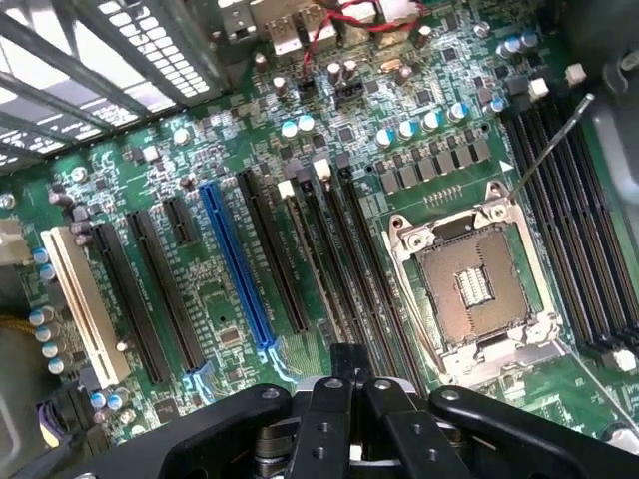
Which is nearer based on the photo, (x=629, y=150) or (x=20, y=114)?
(x=20, y=114)

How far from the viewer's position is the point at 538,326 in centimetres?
21.3

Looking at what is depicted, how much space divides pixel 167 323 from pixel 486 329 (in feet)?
0.568

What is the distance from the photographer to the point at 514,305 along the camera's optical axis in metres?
0.214

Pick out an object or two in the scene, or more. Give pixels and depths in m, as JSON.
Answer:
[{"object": "processor socket", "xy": [479, 289], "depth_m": 0.215}]

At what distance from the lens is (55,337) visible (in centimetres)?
20.9

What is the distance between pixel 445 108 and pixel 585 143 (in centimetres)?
7.7

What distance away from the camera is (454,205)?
0.698 feet

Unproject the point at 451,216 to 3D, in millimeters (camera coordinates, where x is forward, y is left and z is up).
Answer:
(204, -69, 15)

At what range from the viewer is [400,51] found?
0.208 m

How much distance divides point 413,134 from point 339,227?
64 mm

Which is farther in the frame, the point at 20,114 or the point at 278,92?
the point at 278,92

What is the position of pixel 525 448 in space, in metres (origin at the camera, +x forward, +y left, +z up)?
(0.085, -0.045, -0.045)

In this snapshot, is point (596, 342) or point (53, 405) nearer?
point (53, 405)

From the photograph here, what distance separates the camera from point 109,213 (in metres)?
0.211

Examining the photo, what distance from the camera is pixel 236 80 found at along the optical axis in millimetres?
209

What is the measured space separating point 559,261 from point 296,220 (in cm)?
14.5

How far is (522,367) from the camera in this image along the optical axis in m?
0.217
